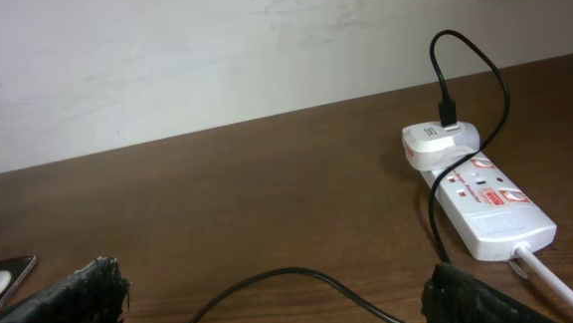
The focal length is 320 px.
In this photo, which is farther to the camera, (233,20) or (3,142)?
(3,142)

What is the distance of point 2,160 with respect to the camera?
665 mm

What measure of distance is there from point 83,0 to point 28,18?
10.5 cm

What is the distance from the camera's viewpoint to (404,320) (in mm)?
245

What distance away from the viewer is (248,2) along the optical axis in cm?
52.9

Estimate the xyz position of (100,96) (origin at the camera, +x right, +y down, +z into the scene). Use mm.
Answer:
(-354, -124, 601)

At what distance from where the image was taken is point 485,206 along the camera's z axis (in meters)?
0.29

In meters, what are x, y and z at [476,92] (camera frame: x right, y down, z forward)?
(0.312, -0.114, 0.535)

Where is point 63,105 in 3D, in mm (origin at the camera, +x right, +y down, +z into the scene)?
(-433, -109, 608)

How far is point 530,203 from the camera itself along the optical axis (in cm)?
28.5

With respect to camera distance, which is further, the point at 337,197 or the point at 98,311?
the point at 337,197

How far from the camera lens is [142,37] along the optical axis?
551mm

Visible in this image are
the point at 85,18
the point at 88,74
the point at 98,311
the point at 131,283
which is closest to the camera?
the point at 98,311

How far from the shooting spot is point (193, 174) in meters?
0.50

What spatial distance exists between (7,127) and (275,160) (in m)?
0.57

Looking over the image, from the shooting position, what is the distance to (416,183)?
0.37 m

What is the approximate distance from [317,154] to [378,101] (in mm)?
190

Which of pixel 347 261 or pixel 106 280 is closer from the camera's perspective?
pixel 106 280

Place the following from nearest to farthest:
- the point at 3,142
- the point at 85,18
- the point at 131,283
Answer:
the point at 131,283, the point at 85,18, the point at 3,142

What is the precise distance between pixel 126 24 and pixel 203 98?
0.18m

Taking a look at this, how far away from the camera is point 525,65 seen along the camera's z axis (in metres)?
0.58

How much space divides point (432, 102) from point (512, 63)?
199 millimetres

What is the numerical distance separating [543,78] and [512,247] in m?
0.41
